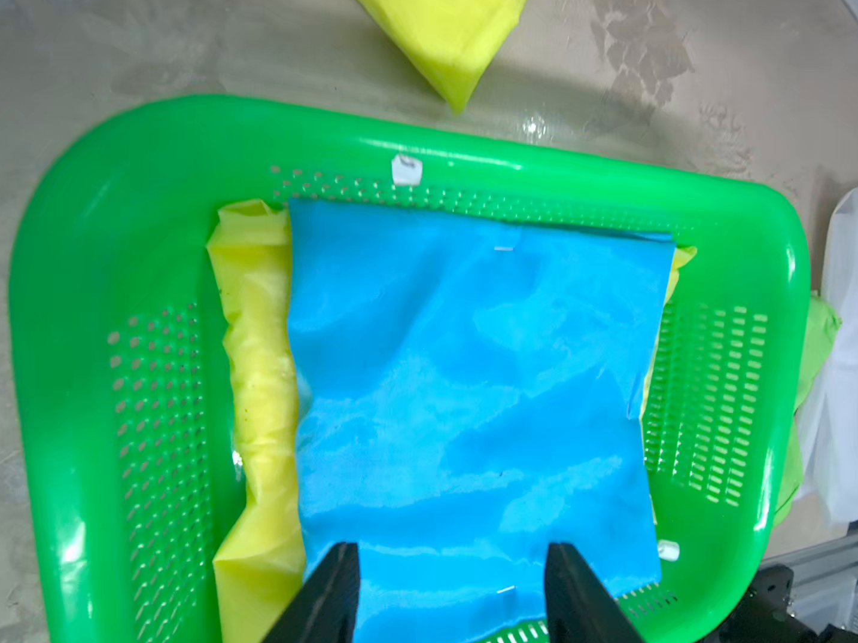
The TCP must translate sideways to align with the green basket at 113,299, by 10.9 cm left.
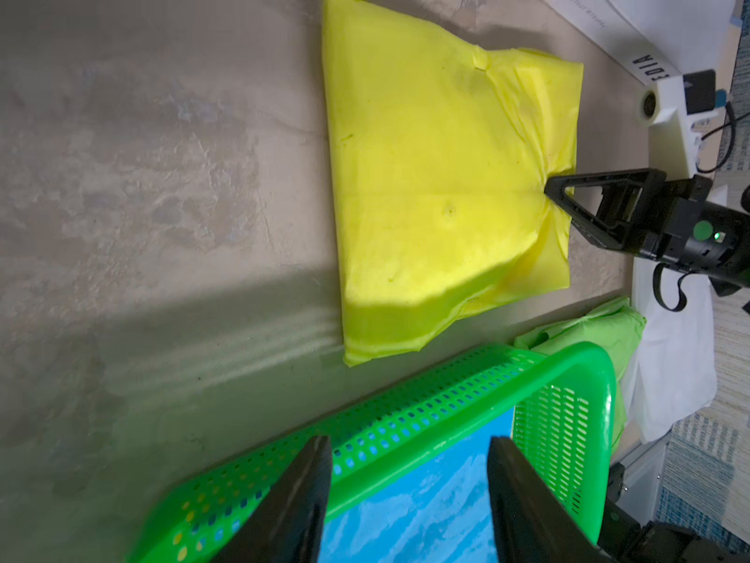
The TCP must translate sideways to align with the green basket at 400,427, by 1.1 cm left.
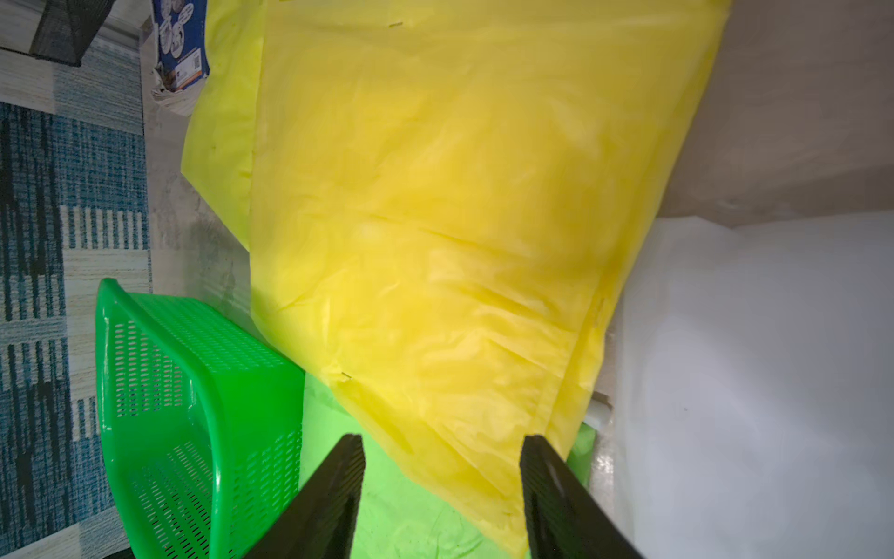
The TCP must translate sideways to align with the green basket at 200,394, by 17.2 cm left.
